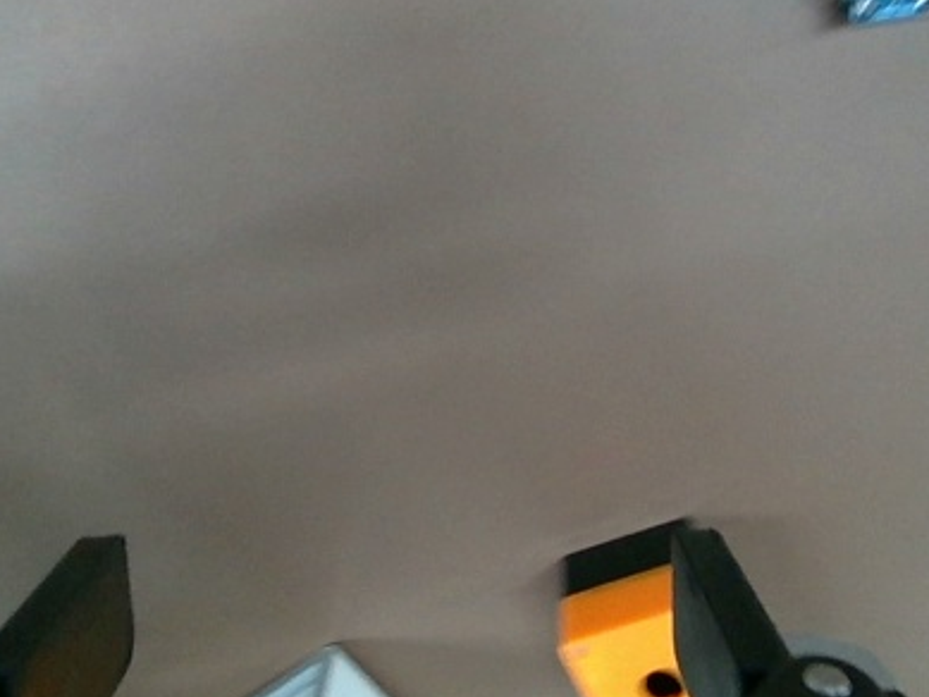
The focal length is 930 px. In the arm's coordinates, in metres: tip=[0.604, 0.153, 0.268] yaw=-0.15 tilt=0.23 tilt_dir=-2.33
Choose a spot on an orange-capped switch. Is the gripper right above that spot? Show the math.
Orange-capped switch: at (617, 586)
Where the gripper would land: (510, 168)
Error right in the image ≈ 0.056 m
Error up in the image ≈ -0.200 m
Image right, in the arm's axes = (cos(yaw), sin(yaw)) = (cos(-0.15), sin(-0.15)) = (0.989, -0.149)
Image up, in the arm's axes = (-sin(yaw), cos(yaw)) = (0.149, 0.989)
Move = error right × image right + error up × image up = 0.056 × (0.989, -0.149) + (-0.200) × (0.149, 0.989) = (0.026, -0.206) m
Goal = tip + move = (0.604, 0.153) + (0.026, -0.206) = (0.630, -0.053) m
Distance to move = √(0.026² + (-0.206)²) = 0.208 m
Lined up (within 0.02 m)? 0.208 ≥ 0.02, so no
